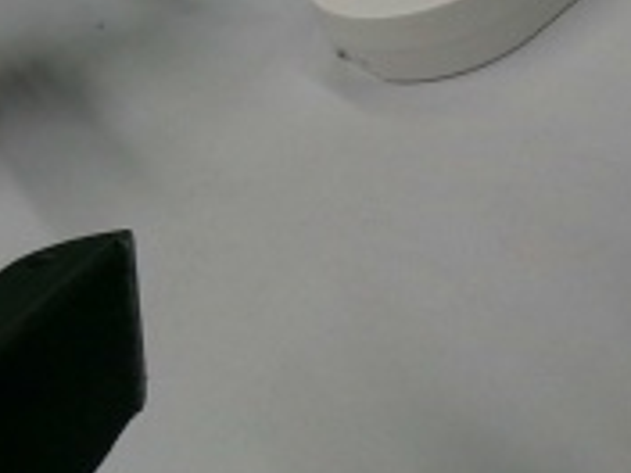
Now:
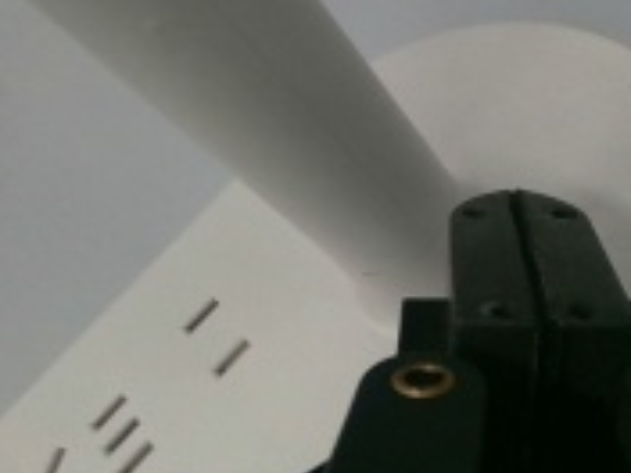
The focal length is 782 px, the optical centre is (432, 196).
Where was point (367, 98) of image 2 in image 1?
out of view
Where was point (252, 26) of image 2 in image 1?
out of view
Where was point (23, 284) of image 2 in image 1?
out of view
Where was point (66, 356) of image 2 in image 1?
out of view
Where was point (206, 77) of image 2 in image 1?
out of view
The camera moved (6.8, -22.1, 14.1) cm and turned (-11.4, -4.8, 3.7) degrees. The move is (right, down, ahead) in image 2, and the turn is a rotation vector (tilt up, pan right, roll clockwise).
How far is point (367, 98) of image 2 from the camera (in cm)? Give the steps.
Match in image 1: out of view, so can't triangulate
Depth ≈ 9.6 cm
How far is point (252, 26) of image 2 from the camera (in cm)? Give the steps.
Match in image 1: out of view, so can't triangulate
Depth ≈ 7.8 cm
